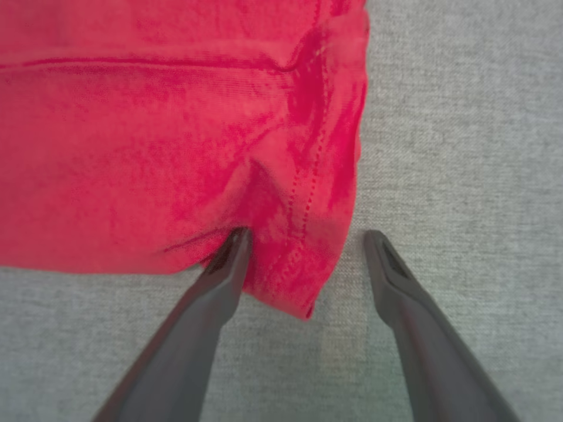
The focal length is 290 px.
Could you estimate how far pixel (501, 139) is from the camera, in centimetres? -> 9
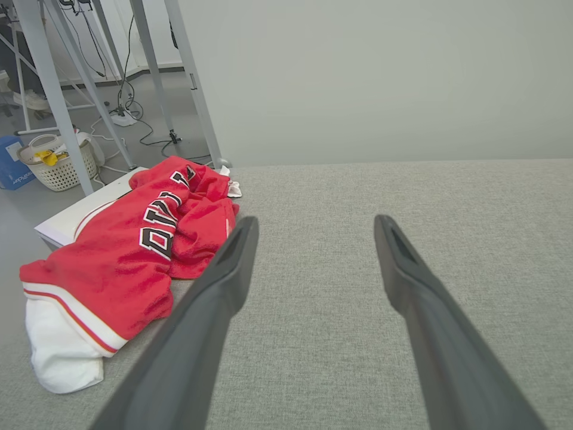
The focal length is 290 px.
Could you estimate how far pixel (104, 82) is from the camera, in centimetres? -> 220
